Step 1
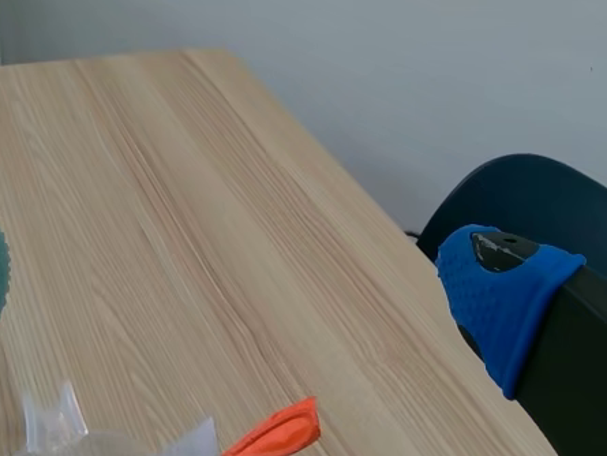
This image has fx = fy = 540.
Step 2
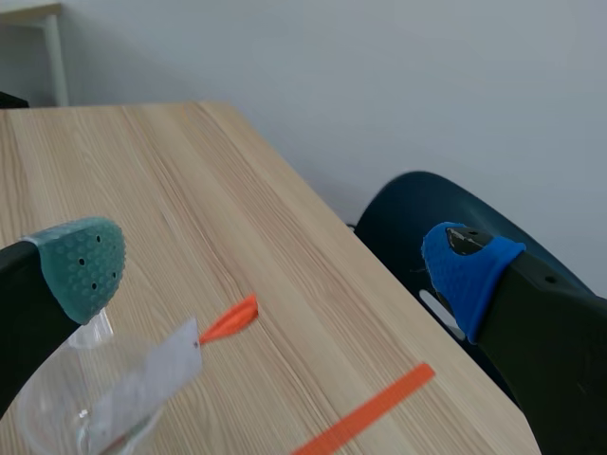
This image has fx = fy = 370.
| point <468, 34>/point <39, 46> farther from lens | point <39, 46> |
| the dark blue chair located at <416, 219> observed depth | 0.668 meters |
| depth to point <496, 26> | 0.689 meters |
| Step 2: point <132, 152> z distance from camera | 0.608 meters |
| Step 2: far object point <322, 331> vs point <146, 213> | point <146, 213> |
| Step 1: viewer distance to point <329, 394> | 0.427 meters |
